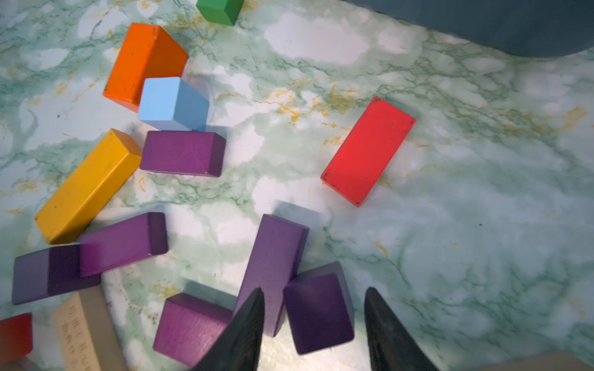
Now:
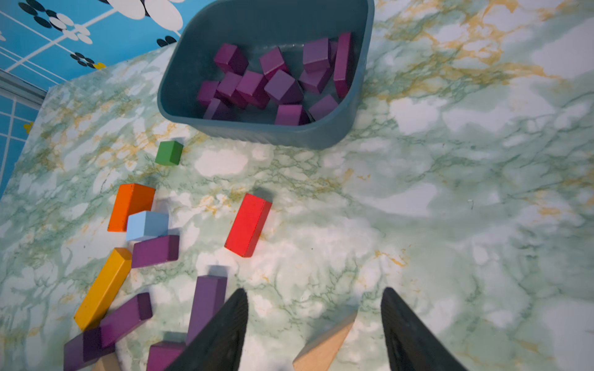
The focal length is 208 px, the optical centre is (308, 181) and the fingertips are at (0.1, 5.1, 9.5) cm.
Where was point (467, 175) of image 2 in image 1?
out of view
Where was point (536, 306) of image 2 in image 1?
out of view
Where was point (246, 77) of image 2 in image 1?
out of view
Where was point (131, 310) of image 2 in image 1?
[133, 234]
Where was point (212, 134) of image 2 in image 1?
out of view
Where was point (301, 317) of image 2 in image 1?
[443, 328]
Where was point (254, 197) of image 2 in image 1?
[394, 110]
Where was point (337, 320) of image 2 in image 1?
[515, 353]
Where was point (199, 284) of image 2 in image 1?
[265, 227]
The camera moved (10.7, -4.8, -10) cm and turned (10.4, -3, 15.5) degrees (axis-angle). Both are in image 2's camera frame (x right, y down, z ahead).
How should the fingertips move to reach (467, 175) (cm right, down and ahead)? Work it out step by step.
Same point in image 1: out of view, so can't triangulate
Depth ~ 19.1 cm
Right of the camera = (x - centre x) * depth / focal length = (467 - 308) * 19.1 / 208 = 14.6 cm
Down from the camera = (y - centre y) * depth / focal length = (175 - 181) * 19.1 / 208 = -0.6 cm
Offset = (right, down, depth) - fingertips = (14.6, -0.6, 19.1) - (0.1, 5.1, 9.5) = (14.5, -5.7, 9.6) cm
Between the fingers? no
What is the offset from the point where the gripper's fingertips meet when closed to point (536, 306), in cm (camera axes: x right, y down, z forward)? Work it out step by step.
Same point in image 1: out of view, so can't triangulate
Depth ~ 15.4 cm
Right of the camera ~ 17.0 cm
Down from the camera ~ 8.8 cm
Offset = (right, down, depth) - fingertips = (17.0, 8.8, 15.4) - (0.1, 5.1, 9.5) = (16.9, 3.7, 5.9) cm
Between the fingers? no
